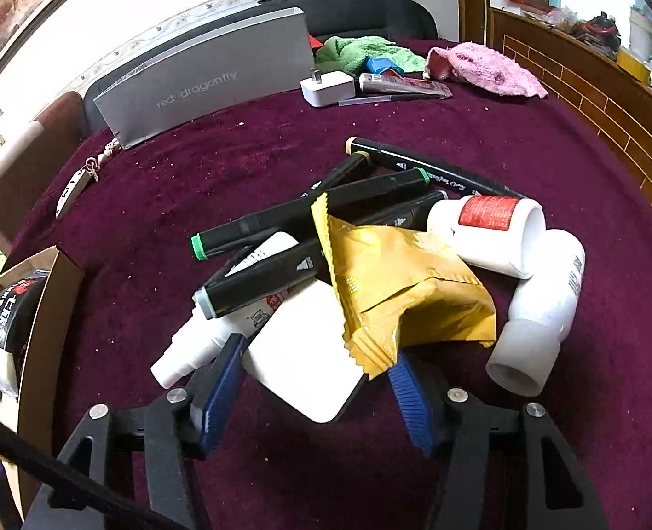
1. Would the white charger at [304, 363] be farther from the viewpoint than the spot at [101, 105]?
No.
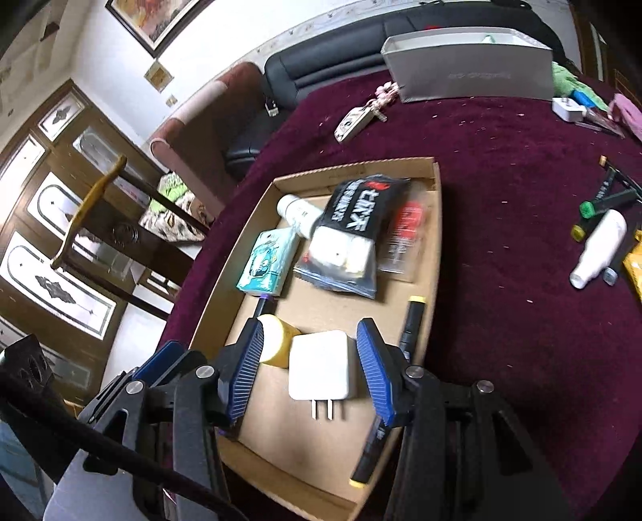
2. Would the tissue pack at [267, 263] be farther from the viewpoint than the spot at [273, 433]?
Yes.
